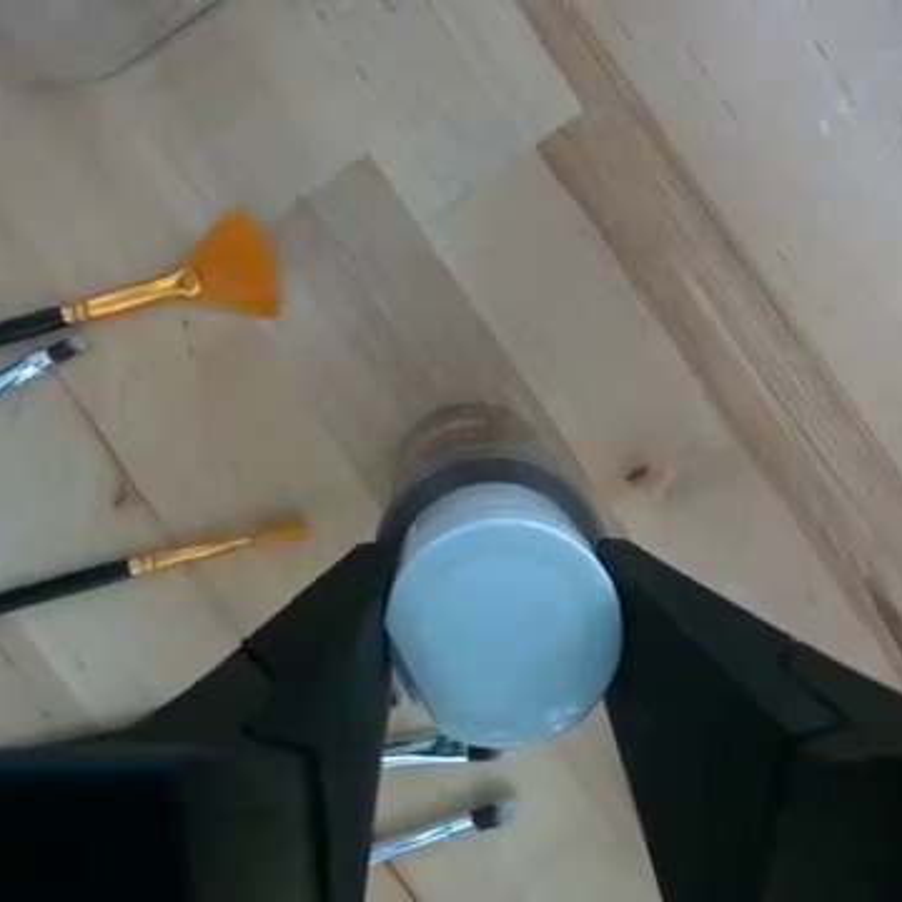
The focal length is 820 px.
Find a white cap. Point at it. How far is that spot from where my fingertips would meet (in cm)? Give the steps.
Where the fingertips would meet: pixel (510, 583), depth ≈ 10.9 cm
White cap: pixel (504, 602), depth ≈ 8.9 cm
Forward = object depth - fingertip depth = 8.9 - 10.9 = -2.0 cm
Right of the fingertips ≈ -0.2 cm
Down from the fingertips ≈ -0.1 cm
Distance = √(forward² + right² + down²) = √((-2.0)² + (-0.2)² + (-0.1)²) = 2.0 cm
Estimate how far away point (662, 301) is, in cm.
18.1
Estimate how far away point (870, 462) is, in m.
0.184
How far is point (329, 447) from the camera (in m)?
0.189
